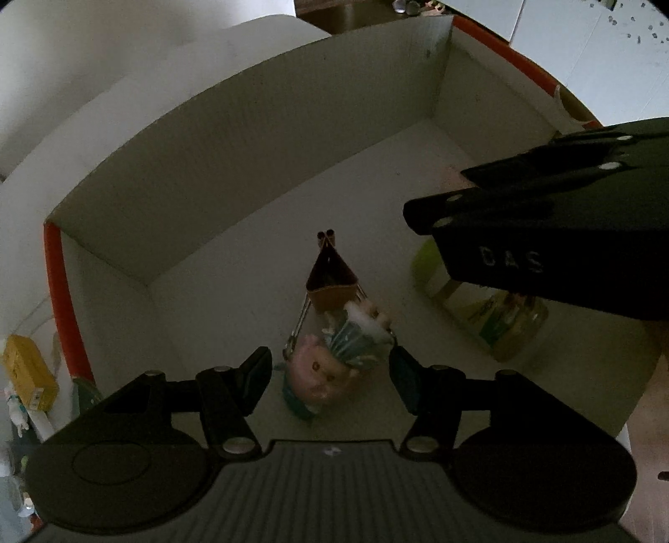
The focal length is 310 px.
At what distance from the camera does the doll toy at pixel column 335, row 359 appear in centimetres? No need to be exact. Number only. 14
Is the spot at column 361, row 18 less than 240 centimeters away from where the picture was taken? True or false? true
Of the spot at column 310, row 338 and the spot at column 346, row 185, is the latter farther from the camera? True or false? true
I need to know: is the spot at column 475, row 424 over 30 centimeters from the camera? True or false? false
Is the spot at column 322, row 371 or is the spot at column 212, row 432 the farther one from the camera? spot at column 322, row 371
